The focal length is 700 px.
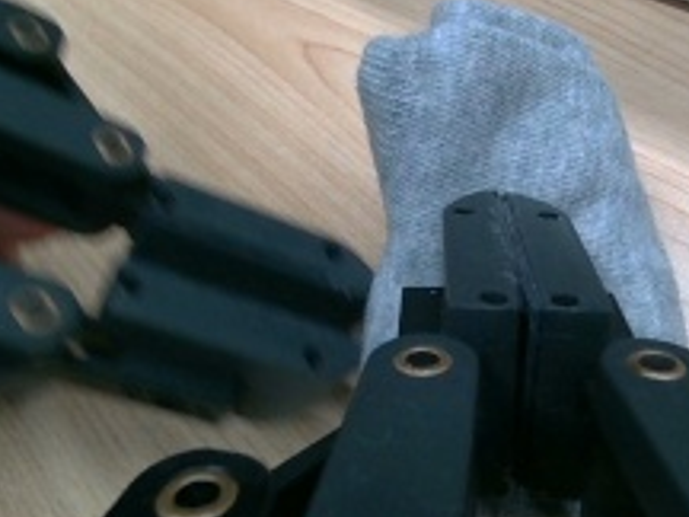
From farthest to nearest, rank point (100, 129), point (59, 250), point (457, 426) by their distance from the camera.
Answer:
point (59, 250) > point (100, 129) > point (457, 426)

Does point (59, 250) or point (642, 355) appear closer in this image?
point (642, 355)

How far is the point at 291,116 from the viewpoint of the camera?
18.0 cm

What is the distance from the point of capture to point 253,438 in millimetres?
129

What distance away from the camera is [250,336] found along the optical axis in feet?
0.346

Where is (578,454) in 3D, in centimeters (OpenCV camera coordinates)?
(2.6, 2.2, 7.5)

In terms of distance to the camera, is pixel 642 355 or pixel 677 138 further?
pixel 677 138

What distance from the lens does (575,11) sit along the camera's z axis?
0.584 feet

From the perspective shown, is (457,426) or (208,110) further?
(208,110)

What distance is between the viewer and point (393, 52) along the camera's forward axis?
0.093 metres

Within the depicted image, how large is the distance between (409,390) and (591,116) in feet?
0.167

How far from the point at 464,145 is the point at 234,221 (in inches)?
1.66

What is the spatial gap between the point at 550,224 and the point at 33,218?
8.2 cm

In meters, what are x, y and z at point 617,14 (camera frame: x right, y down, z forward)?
(0.072, -0.065, 0.173)

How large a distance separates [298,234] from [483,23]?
0.158ft

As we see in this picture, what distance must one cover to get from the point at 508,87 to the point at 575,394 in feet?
0.137

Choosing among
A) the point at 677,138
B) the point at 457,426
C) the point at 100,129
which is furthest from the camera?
the point at 677,138

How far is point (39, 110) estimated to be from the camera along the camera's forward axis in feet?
0.358

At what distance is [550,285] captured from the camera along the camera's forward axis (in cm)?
7.4

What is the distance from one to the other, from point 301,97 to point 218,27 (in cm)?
4.7

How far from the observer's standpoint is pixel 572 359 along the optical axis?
72 millimetres

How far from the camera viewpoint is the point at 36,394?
14.8 cm

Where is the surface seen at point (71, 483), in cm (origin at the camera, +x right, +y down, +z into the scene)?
(-4.8, 4.0, 13.5)
